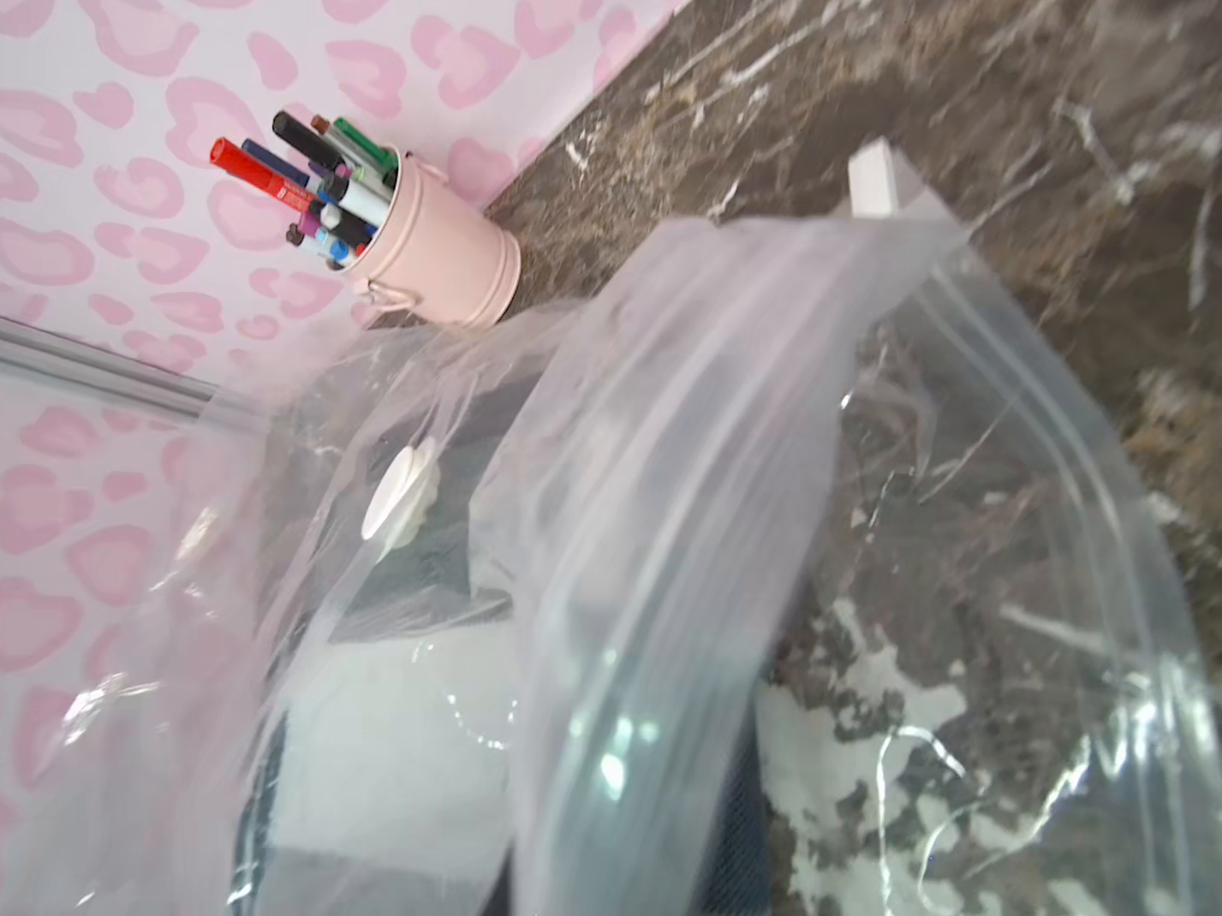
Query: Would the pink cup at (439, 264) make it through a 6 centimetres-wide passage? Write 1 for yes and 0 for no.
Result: 0
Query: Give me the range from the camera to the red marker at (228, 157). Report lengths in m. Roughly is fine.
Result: 0.33 metres
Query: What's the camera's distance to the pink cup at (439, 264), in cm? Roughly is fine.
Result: 40 centimetres
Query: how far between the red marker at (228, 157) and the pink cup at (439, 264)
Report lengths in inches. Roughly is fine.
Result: 5 inches
